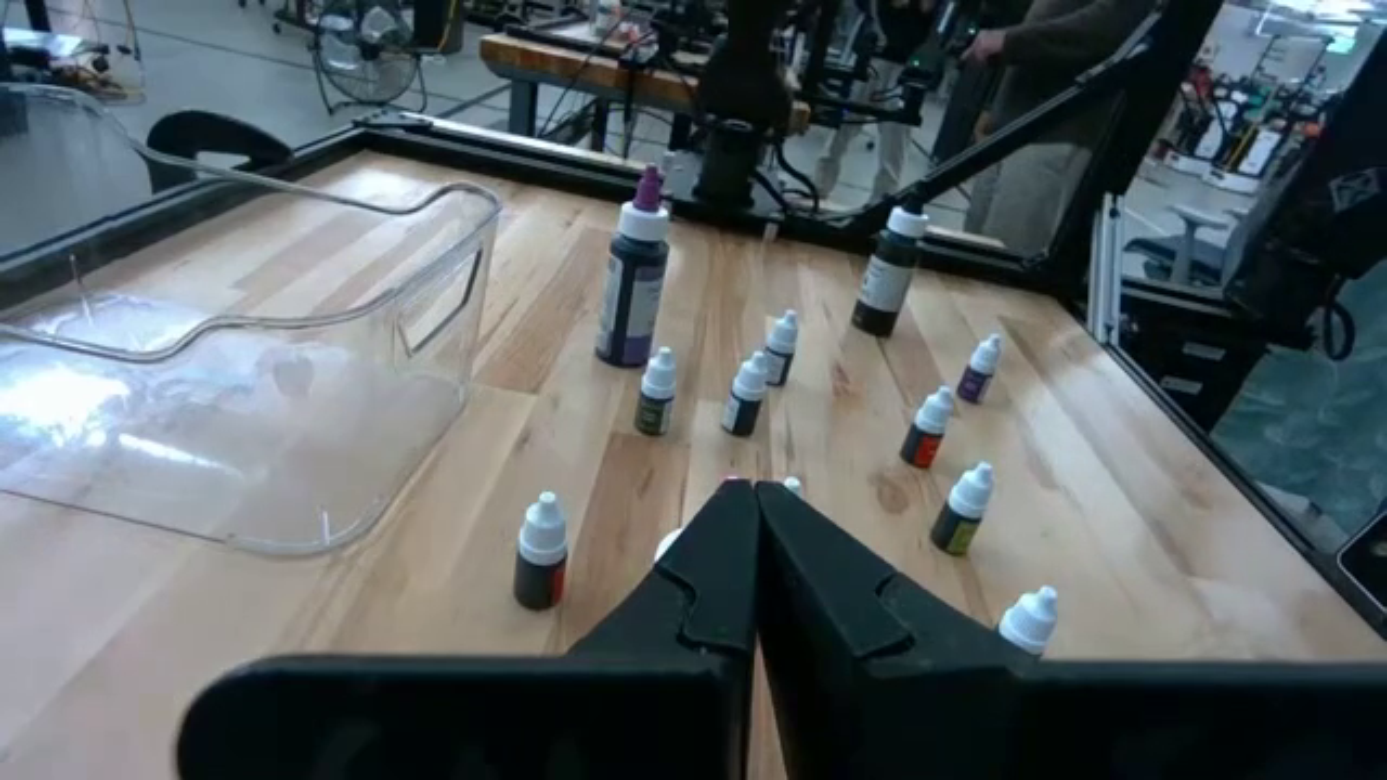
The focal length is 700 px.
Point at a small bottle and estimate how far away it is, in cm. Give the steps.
Location: (961, 516)
Opposite edges: (944, 551), (985, 463)
Apparent span = √((985 - 944)² + (551 - 463)²) = 97 px
Actual span ≈ 4.8 cm
Distance = focal length × actual span / apparent span = 700 × 4.8 / 97 = 34.6 cm
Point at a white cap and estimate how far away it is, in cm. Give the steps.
Location: (547, 527)
Opposite edges: (542, 492), (542, 564)
Apparent span = 564 - 492 = 72 px
Actual span ≈ 2.6 cm
Distance = focal length × actual span / apparent span = 700 × 2.6 / 72 = 25.3 cm
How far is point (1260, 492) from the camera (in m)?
0.440
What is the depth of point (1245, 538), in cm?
40.3
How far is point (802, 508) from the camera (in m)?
0.092
